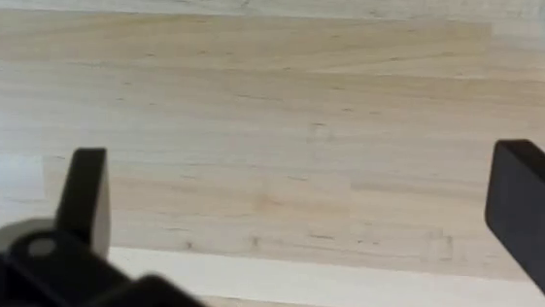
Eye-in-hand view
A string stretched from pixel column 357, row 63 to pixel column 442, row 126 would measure 6.4 cm.
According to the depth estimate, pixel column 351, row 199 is 46.5 cm from the camera.
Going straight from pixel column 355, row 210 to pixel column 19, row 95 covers 22.7 cm.
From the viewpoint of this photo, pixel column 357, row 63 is 42.3 cm away.
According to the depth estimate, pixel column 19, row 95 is 43.7 cm from the camera.
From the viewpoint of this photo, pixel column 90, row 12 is 41.1 cm away.
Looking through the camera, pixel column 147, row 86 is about 43.2 cm away.
